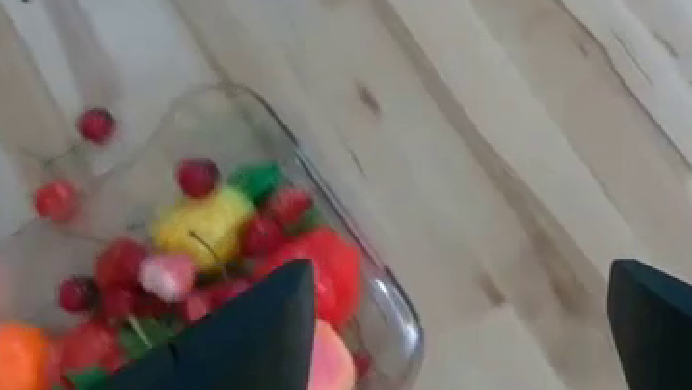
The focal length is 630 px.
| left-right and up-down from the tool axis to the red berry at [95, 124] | left 21.1 cm, down 4.8 cm |
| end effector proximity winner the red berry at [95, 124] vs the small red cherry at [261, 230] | the small red cherry |
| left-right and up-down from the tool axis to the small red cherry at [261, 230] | left 9.8 cm, down 9.2 cm |
